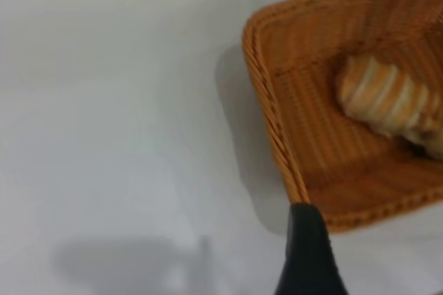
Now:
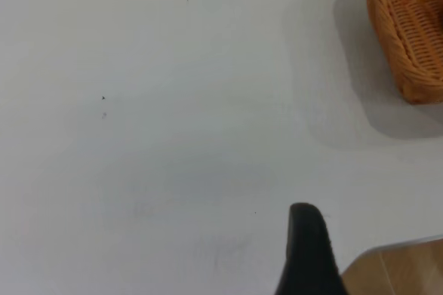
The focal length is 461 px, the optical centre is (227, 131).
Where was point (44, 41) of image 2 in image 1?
out of view
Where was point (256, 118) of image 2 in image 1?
[134, 231]
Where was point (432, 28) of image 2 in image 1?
[322, 101]
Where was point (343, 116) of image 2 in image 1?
[232, 216]
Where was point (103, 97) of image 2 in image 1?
out of view
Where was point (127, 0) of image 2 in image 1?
out of view
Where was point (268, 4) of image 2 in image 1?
[138, 68]
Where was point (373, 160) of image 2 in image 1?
[263, 268]
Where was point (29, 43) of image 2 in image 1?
out of view
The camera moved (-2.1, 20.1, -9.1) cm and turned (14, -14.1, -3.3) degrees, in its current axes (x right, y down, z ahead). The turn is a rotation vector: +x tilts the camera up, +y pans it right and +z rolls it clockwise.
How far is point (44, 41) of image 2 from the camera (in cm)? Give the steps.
In image 1: out of view, so can't triangulate
Depth by eye ≈ 53.6 cm
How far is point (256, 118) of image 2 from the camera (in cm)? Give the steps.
In image 1: (134, 231)
Lens distortion: small
Without the rotation = (134, 231) rotated by (-14, 14.1, 3.3) degrees = (237, 352)
Parallax in y = 352 - 118 = 234 px
Pixels from centre = 352 - 131 = 221 px
Depth = (focal length × move down - pixels from centre × move ahead) / parallax = (461 × 20.1 - 221 × (-9.1)) / 234 = (9266.1 - (-2011.1)) / 234 = 11277.2 / 234 = 48.2 cm
